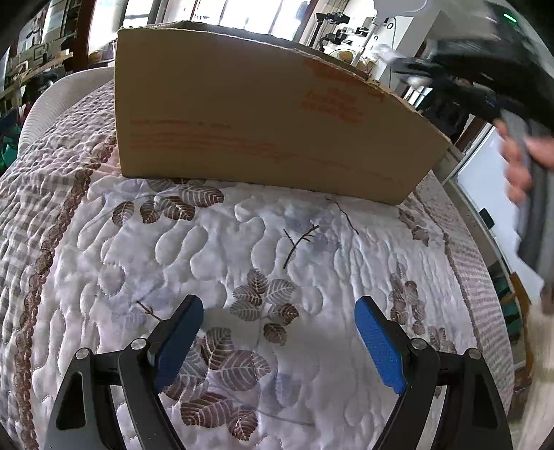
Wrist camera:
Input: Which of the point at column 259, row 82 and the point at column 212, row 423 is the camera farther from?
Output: the point at column 259, row 82
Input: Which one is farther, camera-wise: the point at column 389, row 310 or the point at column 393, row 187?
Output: the point at column 393, row 187
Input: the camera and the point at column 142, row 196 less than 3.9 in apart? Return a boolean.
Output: false
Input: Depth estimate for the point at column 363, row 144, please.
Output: 7.0 in
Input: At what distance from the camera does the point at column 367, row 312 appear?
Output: 3.9 in
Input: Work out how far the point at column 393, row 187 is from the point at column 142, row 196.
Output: 10.2 in
